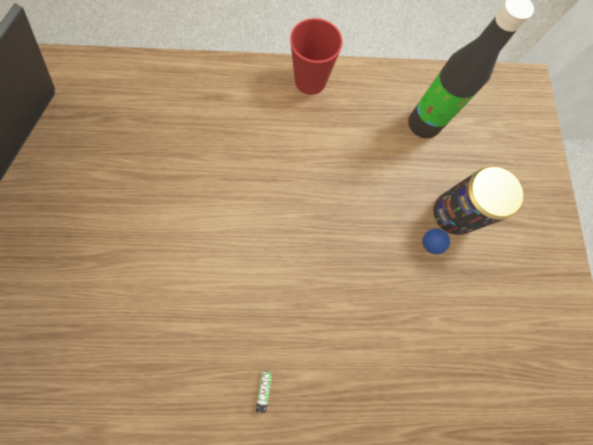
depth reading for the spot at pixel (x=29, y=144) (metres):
0.52
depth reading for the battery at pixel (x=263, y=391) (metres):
0.44
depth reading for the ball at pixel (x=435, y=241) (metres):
0.48
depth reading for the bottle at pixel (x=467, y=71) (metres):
0.41
